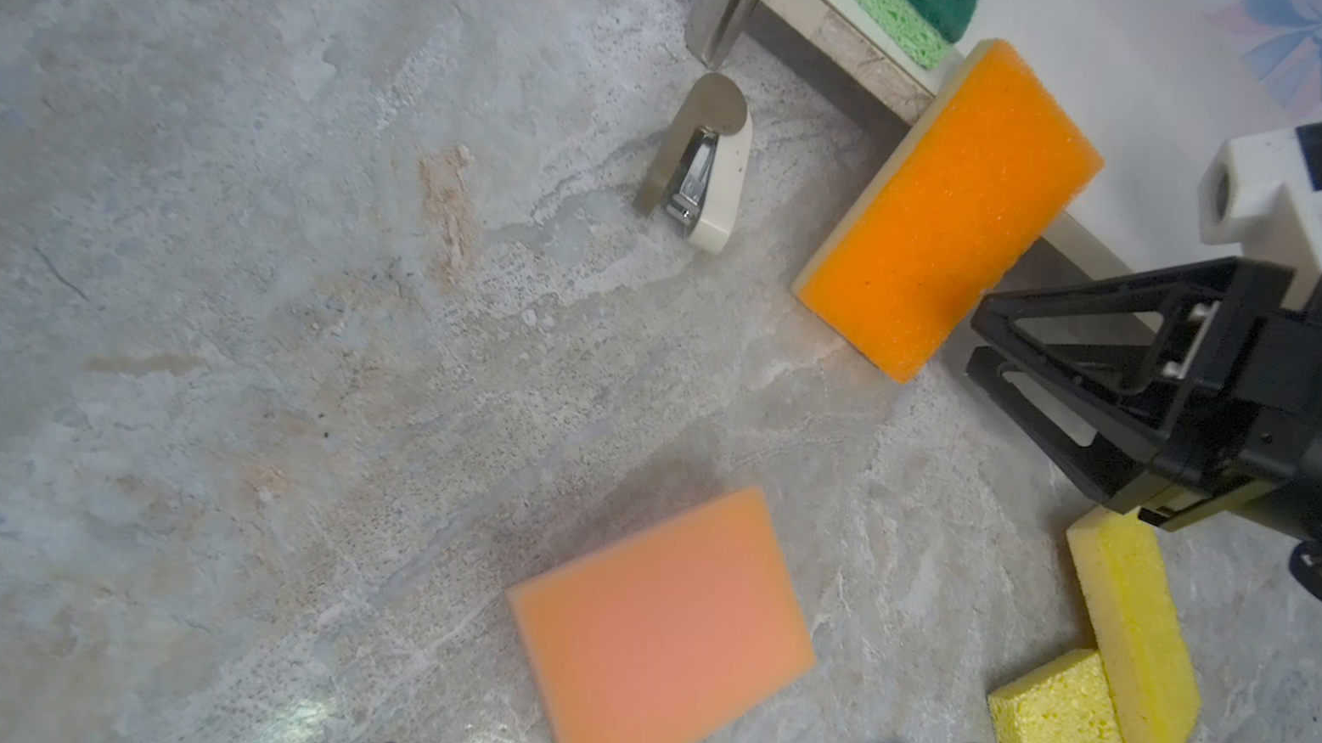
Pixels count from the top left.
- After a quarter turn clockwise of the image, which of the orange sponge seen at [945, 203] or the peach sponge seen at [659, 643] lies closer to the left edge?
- the peach sponge
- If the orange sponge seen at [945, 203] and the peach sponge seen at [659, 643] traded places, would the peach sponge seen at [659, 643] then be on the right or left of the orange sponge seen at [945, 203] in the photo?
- right
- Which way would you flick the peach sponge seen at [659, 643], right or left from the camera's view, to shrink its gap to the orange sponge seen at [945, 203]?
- right
